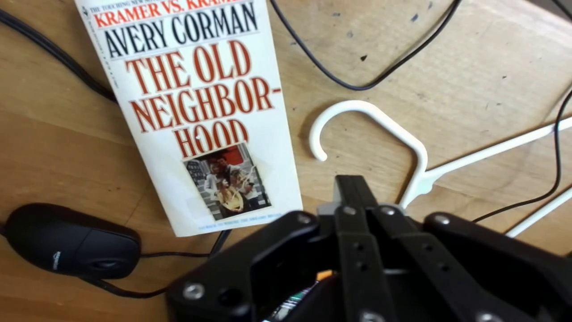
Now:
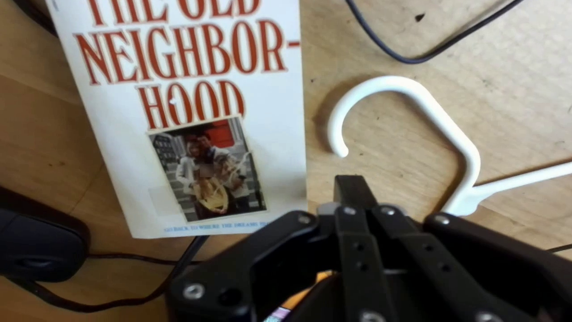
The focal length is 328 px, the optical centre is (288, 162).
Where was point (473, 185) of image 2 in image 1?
[425, 170]
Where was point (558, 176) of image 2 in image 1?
[489, 156]
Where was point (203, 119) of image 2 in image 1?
[219, 146]
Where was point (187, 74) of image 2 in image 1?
[206, 118]
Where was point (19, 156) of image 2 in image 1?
[87, 186]
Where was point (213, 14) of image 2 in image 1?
[221, 78]
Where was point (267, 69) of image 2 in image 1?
[260, 108]
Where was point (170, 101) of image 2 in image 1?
[196, 137]
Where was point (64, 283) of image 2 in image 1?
[124, 279]
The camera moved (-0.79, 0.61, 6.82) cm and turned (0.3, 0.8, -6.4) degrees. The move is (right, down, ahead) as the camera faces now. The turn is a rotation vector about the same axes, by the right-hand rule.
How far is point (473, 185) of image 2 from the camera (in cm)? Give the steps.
In image 1: (425, 170)
Lens distortion: small
Corrected for the turn = (425, 170) rotated by (-0.3, -0.8, 6.4) degrees = (418, 187)
Parallax in x = 418 - 473 = -55 px
Pixels from centre = 418 - 288 = 130 px
Depth = (focal length * move right - pixels from centre * move ahead) / parallax = (328 * (-0.79) - 130 * 6.82) / (-55) = (-259.12 - 886.6) / (-55) = -1145.72 / (-55) = 20.8 cm
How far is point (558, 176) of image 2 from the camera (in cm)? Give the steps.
In image 1: (489, 156)
Lens distortion: small
Corrected for the turn = (489, 156) rotated by (-0.3, -0.8, 6.4) degrees = (482, 180)
Parallax in x = 482 - 558 = -76 px
Pixels from centre = 482 - 288 = 194 px
Depth = (focal length * move right - pixels from centre * move ahead) / parallax = (328 * (-0.79) - 194 * 6.82) / (-76) = (-259.12 - 1323.08) / (-76) = -1582.2 / (-76) = 20.8 cm
